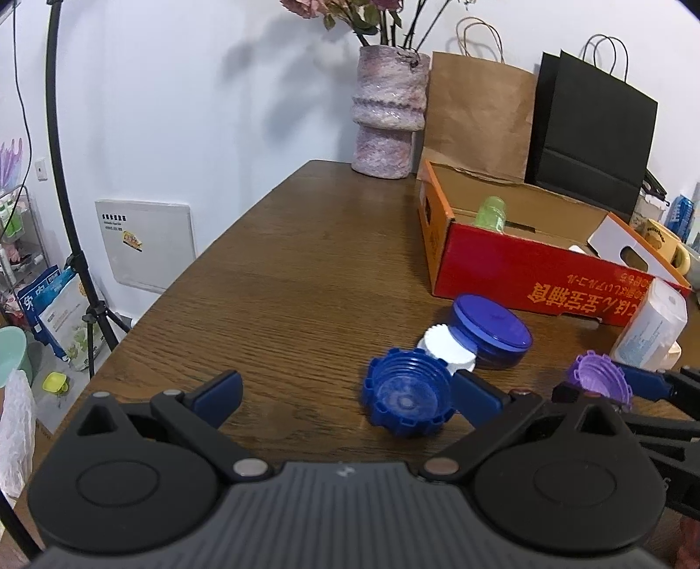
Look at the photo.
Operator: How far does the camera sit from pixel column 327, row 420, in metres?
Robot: 0.169 m.
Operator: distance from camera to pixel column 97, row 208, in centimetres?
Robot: Depth: 82.6 cm.
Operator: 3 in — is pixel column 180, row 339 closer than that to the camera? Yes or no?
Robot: no
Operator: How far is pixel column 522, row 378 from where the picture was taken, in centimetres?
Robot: About 20.1 cm.
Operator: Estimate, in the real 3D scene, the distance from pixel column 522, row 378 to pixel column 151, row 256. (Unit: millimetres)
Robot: Approximately 1030 mm.
